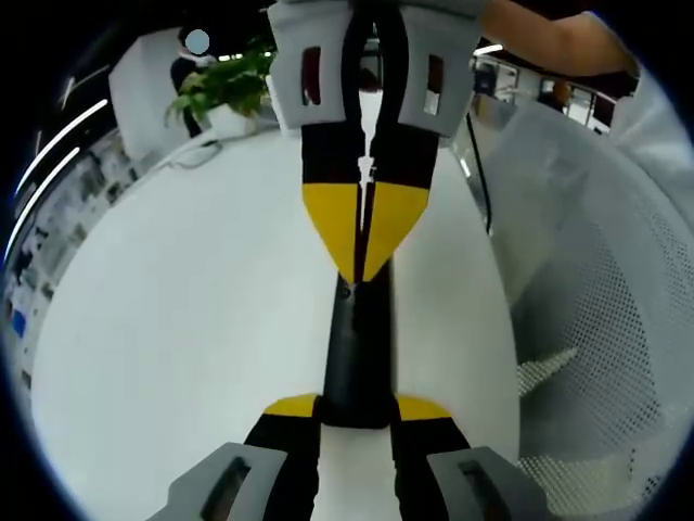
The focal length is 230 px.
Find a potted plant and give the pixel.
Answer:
(222,87)

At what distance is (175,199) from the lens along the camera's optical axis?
324 mm

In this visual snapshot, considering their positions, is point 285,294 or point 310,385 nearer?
point 310,385

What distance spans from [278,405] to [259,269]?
0.137 m

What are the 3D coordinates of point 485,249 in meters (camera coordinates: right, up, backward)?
(0.124, 0.031, -0.201)

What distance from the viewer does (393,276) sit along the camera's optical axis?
184 millimetres

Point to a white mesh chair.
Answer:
[607,282]

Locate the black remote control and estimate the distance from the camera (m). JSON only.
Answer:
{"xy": [357, 353], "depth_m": 0.142}

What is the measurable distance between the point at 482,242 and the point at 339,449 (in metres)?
0.216

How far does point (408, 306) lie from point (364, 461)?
0.112 meters

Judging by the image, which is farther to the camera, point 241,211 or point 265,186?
point 265,186

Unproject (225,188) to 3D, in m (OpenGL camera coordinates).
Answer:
(-0.222, 0.152, -0.312)

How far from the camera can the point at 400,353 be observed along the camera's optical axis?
14.5cm

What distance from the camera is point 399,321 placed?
159 mm

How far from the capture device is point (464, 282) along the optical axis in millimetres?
178

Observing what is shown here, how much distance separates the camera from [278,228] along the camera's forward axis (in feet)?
0.755

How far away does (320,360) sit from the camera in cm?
14.4

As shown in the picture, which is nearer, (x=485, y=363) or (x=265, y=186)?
(x=485, y=363)

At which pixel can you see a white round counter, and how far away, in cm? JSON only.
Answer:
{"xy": [184, 315], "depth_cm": 16.6}

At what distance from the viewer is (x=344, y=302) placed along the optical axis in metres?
0.165

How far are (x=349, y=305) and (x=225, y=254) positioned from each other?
149 mm
